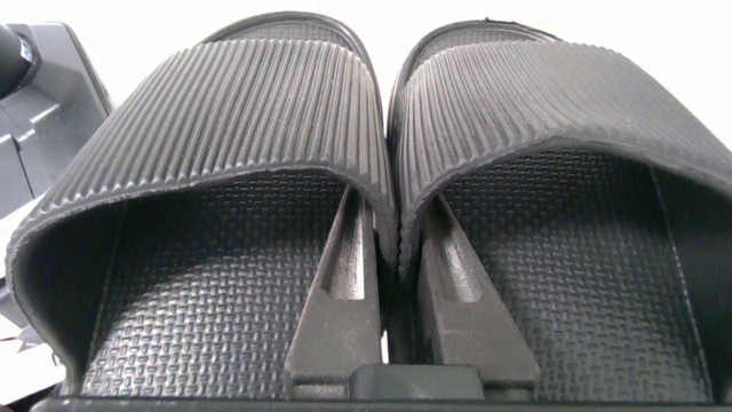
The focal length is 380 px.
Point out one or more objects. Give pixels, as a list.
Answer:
- black slippers (229, 126)

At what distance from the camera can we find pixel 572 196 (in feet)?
0.372
